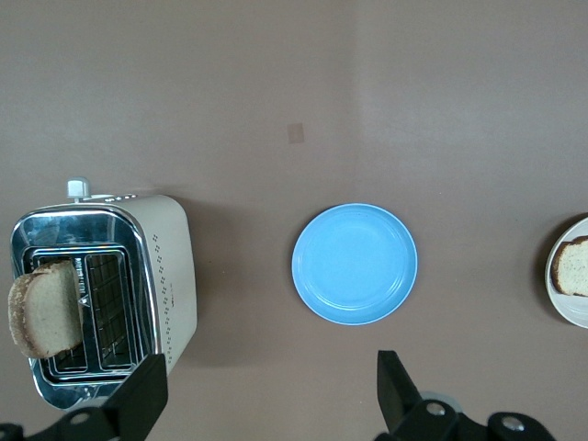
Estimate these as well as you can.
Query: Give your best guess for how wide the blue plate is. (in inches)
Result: 7.8
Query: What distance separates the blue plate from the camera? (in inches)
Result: 22.6
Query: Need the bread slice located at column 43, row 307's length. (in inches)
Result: 3.8
